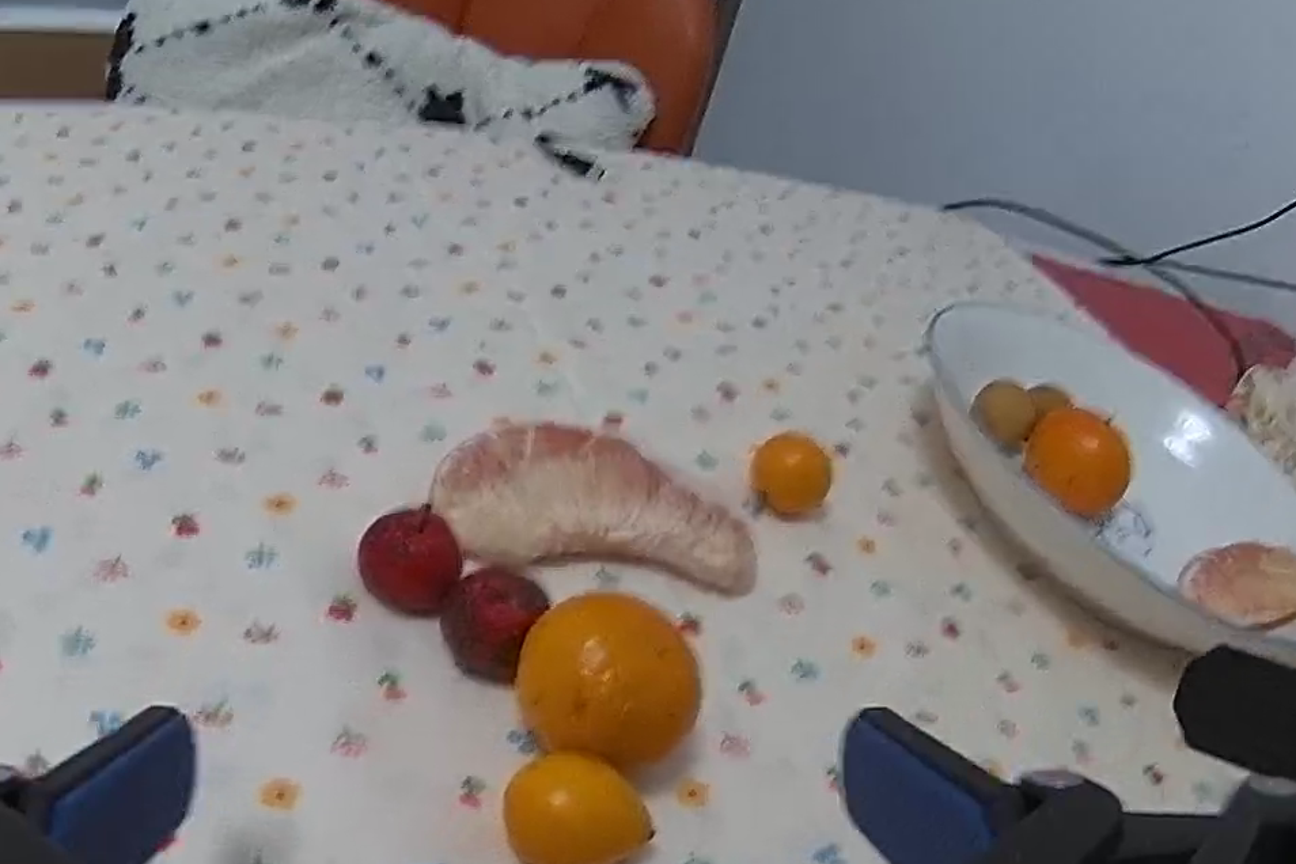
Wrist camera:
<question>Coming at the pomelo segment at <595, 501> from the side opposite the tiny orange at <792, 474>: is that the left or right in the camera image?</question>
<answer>left</answer>
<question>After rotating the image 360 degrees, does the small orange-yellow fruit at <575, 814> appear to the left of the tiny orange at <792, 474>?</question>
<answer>yes</answer>
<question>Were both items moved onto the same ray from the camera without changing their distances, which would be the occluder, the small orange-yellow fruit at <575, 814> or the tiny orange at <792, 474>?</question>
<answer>the small orange-yellow fruit</answer>
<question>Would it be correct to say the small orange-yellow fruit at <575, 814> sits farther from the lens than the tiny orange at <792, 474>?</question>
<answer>no</answer>
